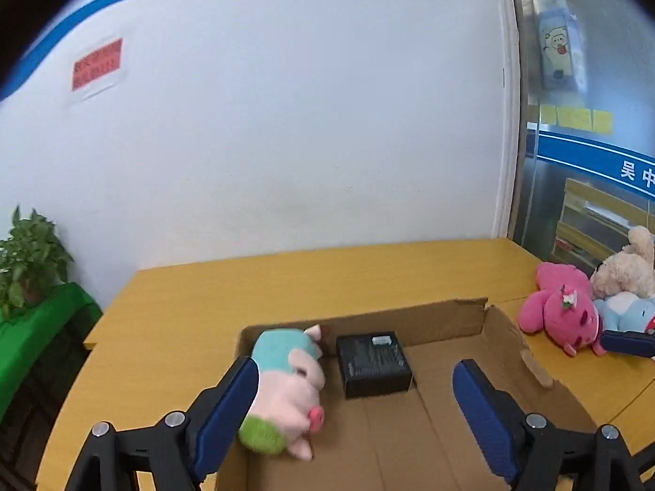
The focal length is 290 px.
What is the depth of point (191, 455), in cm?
6.0
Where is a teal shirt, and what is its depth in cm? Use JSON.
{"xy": [279, 350], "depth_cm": 35.5}
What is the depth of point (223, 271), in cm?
76.7
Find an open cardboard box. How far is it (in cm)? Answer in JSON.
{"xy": [508, 338], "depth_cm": 43.3}
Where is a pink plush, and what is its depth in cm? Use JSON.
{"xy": [559, 308], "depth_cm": 45.6}
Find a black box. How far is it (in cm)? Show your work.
Position in the image: (373, 365)
Endpoints: (339, 368), (407, 360)
Size in the image = sqrt((407 - 339)^2 + (368 - 360)^2) = 68 px
True size ≈ 10.2 cm
Distance from the camera = focal length * true size / size in the image = 290 * 10.2 / 68 = 43.5 cm
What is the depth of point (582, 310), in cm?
42.0
